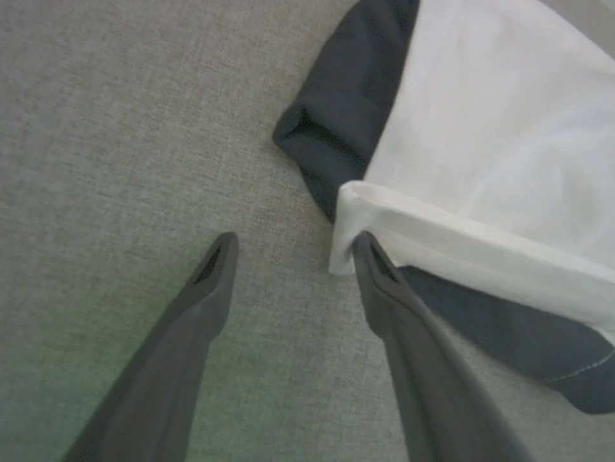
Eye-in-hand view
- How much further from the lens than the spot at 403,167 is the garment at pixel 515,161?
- 3.8cm
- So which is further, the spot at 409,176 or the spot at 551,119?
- the spot at 551,119
